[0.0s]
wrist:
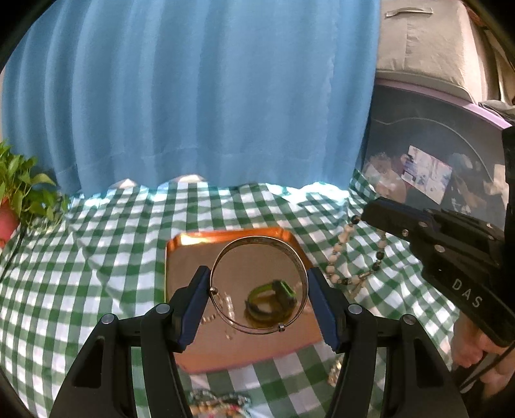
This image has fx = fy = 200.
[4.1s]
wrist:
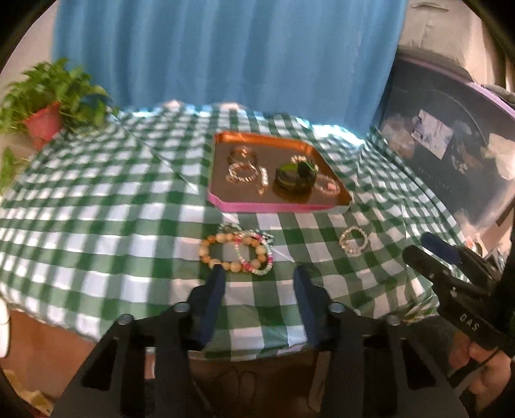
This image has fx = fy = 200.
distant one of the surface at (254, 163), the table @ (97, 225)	The surface at (254, 163)
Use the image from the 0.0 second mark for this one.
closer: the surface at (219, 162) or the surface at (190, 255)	The surface at (190, 255)
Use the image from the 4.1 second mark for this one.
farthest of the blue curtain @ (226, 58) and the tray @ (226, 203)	The blue curtain
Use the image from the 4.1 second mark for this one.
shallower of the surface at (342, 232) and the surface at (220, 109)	The surface at (342, 232)
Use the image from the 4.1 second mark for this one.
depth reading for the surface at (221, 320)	176 millimetres
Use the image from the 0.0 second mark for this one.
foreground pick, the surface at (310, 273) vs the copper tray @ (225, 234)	The surface at (310, 273)
